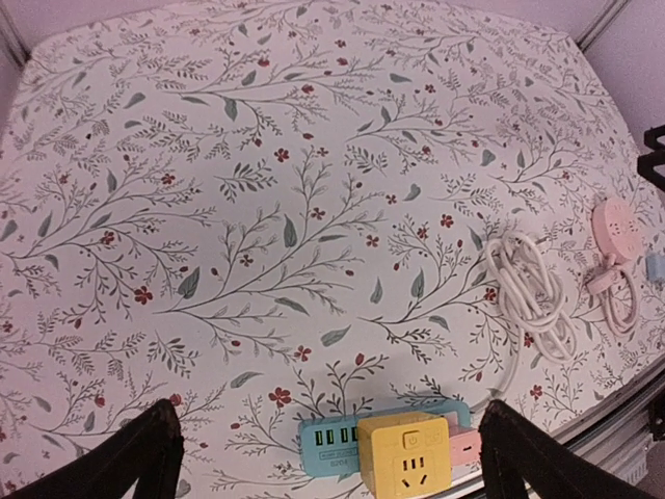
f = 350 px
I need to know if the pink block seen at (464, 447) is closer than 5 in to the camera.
no
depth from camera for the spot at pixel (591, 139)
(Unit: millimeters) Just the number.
489
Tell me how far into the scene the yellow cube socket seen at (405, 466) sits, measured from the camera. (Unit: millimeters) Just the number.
216
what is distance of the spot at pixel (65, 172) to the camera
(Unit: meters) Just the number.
0.335
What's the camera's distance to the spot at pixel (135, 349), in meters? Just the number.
0.294
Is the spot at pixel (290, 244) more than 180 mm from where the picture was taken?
yes
